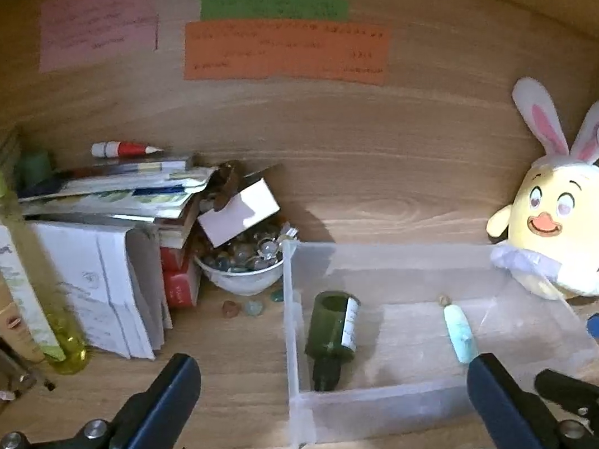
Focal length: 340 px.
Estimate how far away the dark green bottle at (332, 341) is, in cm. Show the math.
Real size ~ 3.8 cm
Endpoints: (307, 338), (354, 344)
Size in pixels = sqrt((354 - 307)**2 + (344 - 338)**2) = 47 px
Distance = focal length * real size / size in pixels = 340 * 3.8 / 47 = 27.5 cm
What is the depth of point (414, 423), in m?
0.23
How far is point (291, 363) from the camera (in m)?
0.20
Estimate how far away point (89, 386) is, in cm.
23.5
